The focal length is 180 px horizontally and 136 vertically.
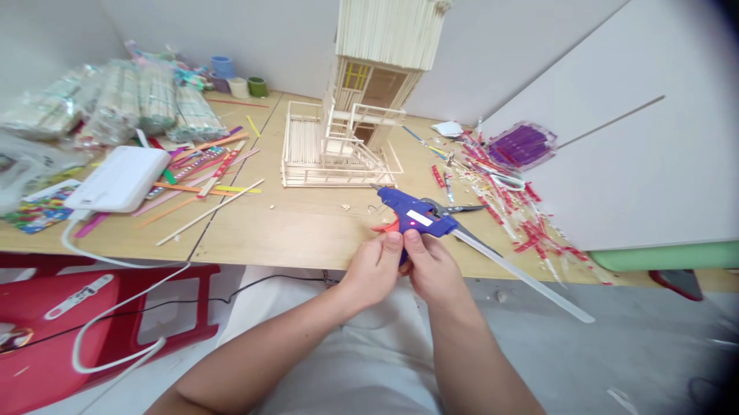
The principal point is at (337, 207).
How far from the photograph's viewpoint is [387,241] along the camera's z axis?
195 millimetres

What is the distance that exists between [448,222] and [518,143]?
21.81 inches

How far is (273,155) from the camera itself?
37.8 cm

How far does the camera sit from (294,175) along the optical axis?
0.36 metres

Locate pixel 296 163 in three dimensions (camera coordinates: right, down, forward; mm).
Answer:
(-85, -121, 378)

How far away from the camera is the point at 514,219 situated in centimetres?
40.6

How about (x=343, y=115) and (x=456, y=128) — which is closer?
(x=343, y=115)

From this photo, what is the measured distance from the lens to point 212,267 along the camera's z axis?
0.79 metres

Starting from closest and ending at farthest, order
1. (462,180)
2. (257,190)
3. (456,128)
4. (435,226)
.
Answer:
(435,226), (257,190), (462,180), (456,128)

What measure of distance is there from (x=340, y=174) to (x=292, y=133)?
18.7 cm

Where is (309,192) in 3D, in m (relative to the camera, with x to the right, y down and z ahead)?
(-0.053, -0.035, 0.346)

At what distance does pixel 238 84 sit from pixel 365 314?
2.506 ft

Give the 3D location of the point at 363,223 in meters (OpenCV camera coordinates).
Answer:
(0.046, 0.041, 0.325)

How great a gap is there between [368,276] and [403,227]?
82mm

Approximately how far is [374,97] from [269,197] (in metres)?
0.37

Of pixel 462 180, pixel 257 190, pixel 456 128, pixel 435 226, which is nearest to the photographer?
pixel 435 226

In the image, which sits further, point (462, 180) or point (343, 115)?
point (462, 180)

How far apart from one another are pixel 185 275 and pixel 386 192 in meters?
0.84

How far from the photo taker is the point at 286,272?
0.38 m

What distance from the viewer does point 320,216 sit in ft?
1.05

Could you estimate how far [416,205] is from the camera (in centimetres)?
20.2

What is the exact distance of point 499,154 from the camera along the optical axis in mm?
530
